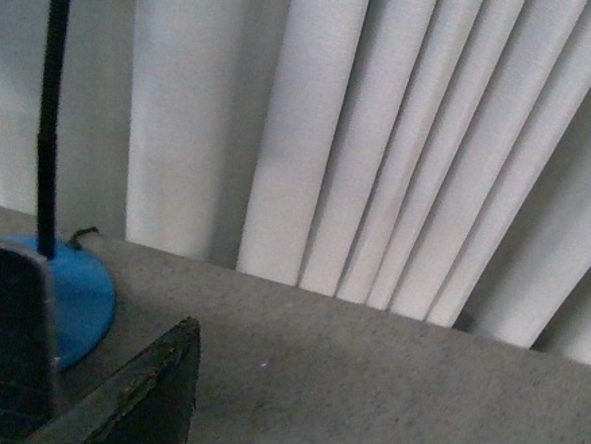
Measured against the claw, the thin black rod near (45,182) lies left.
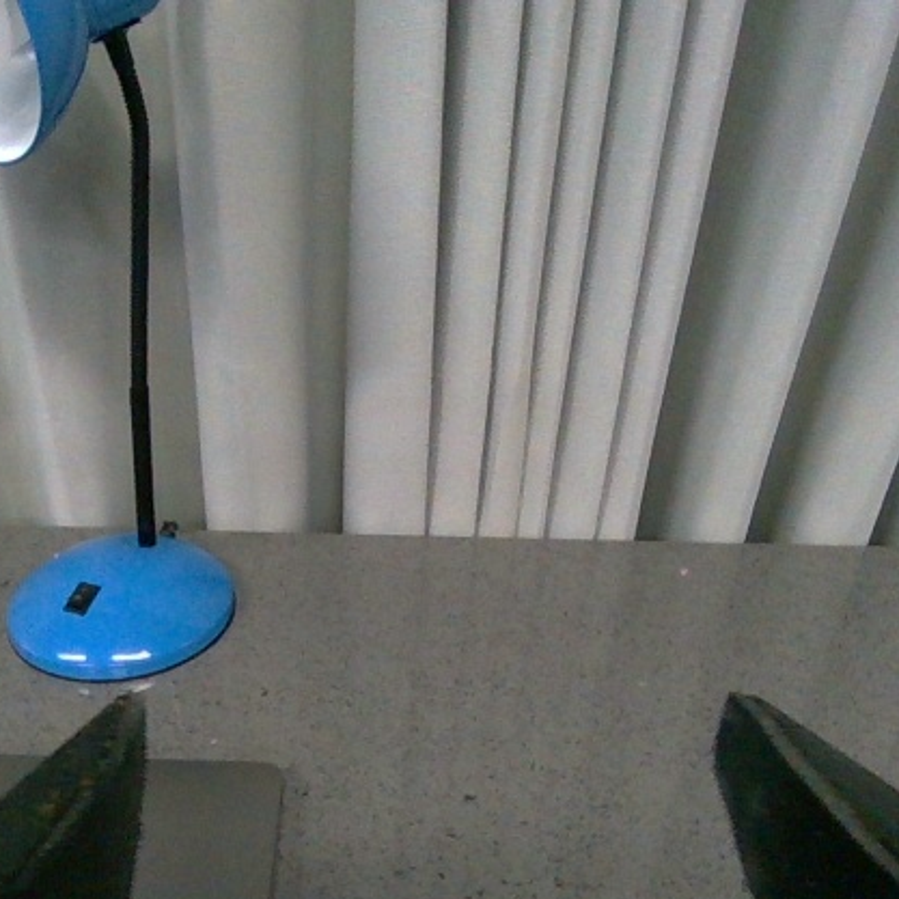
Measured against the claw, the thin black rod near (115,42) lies left.
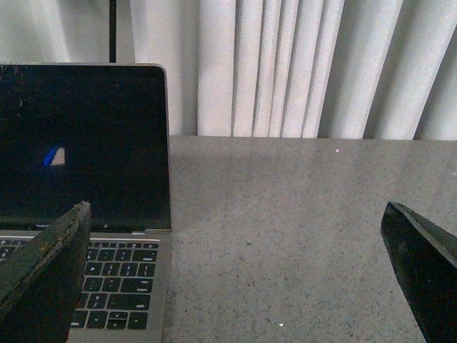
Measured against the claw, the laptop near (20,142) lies left.
